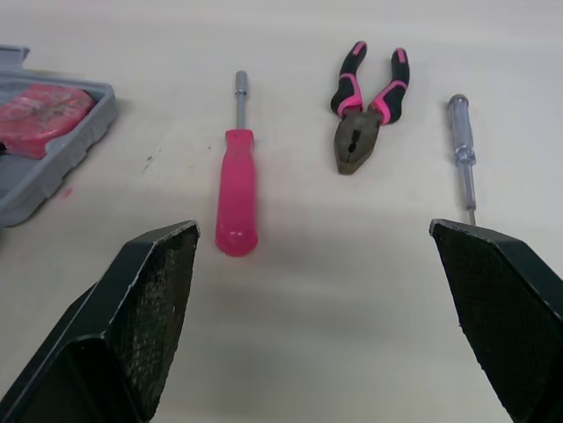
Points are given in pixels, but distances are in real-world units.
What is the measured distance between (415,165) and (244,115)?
0.12 metres

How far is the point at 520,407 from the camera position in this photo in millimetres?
64

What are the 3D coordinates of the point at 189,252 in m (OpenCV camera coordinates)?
(-0.025, 0.010, 0.092)

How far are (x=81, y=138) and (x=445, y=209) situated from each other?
0.726ft

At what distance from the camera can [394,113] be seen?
9.24 inches

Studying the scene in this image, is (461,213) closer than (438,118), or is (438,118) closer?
(461,213)

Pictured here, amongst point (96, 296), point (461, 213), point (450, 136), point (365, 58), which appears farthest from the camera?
point (365, 58)

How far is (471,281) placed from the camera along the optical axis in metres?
0.08

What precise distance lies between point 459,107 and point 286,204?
0.15m

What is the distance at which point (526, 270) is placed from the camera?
0.07 m

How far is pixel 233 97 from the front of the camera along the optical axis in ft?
0.86

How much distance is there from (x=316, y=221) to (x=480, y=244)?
117 mm

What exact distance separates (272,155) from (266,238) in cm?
6.5

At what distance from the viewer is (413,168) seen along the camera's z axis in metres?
0.21

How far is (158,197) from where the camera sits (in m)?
0.20

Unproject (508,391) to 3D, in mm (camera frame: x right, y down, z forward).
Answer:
(45, 35, 68)

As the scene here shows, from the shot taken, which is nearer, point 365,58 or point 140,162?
point 140,162

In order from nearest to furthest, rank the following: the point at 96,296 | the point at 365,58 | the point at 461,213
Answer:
1. the point at 96,296
2. the point at 461,213
3. the point at 365,58

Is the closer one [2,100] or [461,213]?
[461,213]

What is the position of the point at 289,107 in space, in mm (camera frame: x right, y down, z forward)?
(6, -80, 257)

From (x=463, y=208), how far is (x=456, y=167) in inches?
1.37

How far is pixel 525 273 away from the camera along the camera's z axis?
6.4 cm

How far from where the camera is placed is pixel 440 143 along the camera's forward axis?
23.1 cm
